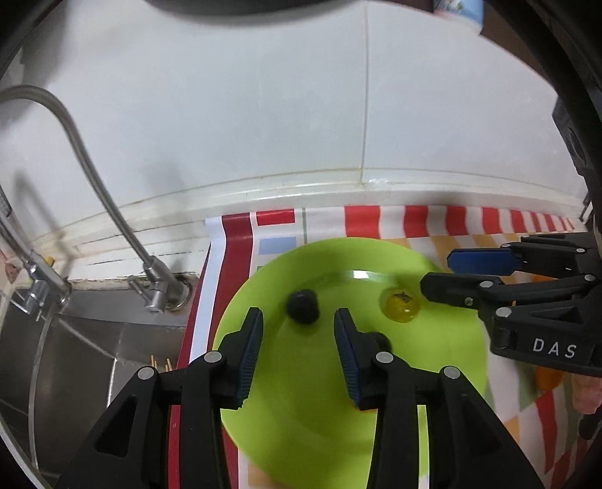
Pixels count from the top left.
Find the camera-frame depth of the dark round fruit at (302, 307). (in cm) 17.3 centimetres.
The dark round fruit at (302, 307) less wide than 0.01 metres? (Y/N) N.
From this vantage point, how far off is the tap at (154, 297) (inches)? 7.3 inches.
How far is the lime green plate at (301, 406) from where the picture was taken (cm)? 14.0 centimetres.
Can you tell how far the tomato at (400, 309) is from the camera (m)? 0.160 metres.
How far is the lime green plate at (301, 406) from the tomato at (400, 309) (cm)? 10.2 centimetres.
